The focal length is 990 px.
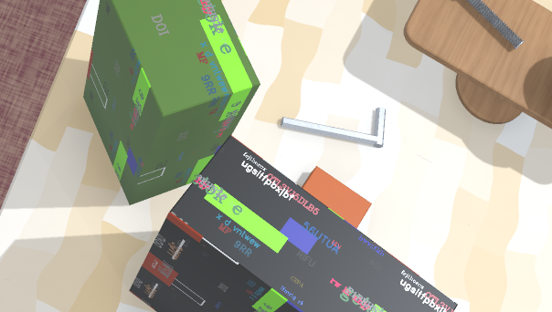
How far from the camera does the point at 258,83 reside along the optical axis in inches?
23.38

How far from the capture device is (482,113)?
824 mm

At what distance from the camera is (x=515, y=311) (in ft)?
2.554

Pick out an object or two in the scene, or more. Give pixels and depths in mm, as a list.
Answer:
- block (336, 196): 756 mm
- hex key (342, 132): 786 mm
- box (164, 77): 580 mm

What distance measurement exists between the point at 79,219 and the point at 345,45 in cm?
26.6

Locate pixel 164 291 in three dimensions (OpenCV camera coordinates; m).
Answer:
(-0.074, 0.090, 0.654)

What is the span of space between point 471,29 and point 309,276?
0.316 meters

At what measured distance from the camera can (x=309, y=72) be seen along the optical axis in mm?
806

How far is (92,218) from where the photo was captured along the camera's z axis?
720 mm

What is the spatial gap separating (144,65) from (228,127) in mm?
92

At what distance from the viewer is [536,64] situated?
77.6 centimetres

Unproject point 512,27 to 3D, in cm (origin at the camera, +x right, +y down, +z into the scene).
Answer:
(18.5, -10.0, 78.3)

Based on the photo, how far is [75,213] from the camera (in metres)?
0.718

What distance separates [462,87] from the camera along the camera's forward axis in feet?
2.717
